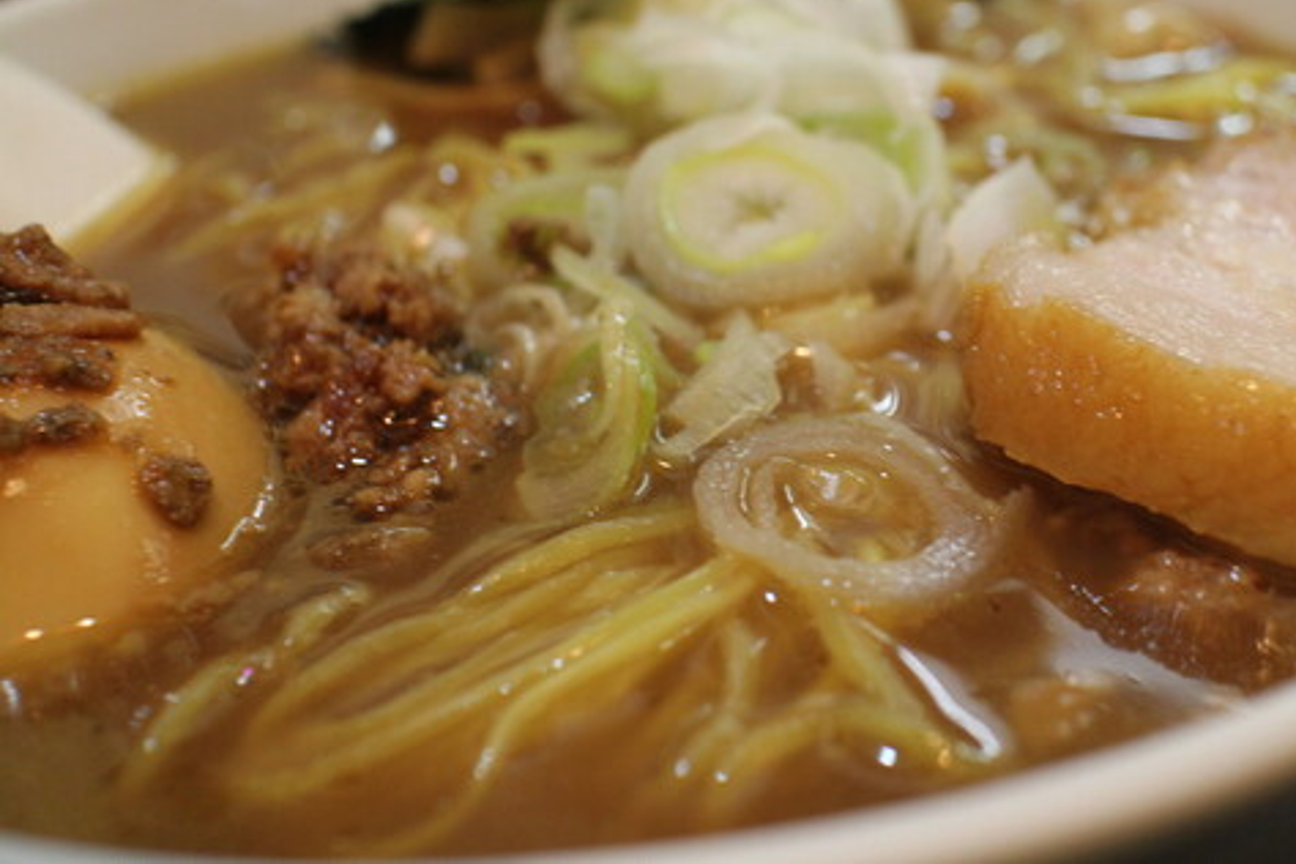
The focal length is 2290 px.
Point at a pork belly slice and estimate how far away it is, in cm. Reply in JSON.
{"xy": [1264, 354], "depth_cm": 20.0}
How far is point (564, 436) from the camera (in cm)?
21.9
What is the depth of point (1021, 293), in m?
0.210
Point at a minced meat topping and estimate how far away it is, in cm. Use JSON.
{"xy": [373, 381], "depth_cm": 22.1}
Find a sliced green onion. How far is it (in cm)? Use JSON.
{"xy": [764, 214], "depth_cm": 24.7}
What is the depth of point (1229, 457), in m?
0.194
